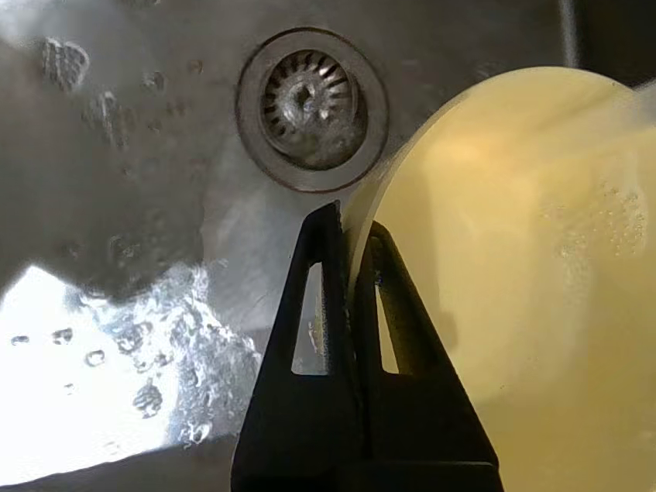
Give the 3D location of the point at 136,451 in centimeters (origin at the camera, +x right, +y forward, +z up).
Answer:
(-12.0, 30.6, -12.9)

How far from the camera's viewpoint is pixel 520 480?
149 mm

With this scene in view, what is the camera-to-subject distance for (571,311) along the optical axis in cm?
17.4

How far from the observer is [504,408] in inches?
6.61

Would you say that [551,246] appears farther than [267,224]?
No

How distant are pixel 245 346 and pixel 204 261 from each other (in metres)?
0.064

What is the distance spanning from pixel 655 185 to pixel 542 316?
5.3cm

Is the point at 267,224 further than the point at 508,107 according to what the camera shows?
Yes

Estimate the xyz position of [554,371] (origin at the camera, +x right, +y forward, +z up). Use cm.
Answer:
(7.4, 17.1, -4.1)

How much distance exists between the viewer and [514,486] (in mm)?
148

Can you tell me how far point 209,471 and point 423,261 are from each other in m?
0.238

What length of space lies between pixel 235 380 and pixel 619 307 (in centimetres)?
23.5

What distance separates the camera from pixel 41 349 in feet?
0.951

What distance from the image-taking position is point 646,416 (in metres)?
0.150

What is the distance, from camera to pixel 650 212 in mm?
155

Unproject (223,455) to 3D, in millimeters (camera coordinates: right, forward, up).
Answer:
(-69, 325, -138)

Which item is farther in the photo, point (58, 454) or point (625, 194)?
point (58, 454)

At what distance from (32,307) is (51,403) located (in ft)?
0.194

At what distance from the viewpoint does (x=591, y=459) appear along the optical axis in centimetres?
15.0

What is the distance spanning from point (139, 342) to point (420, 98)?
0.889 ft

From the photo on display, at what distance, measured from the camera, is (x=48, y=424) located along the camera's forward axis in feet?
0.946
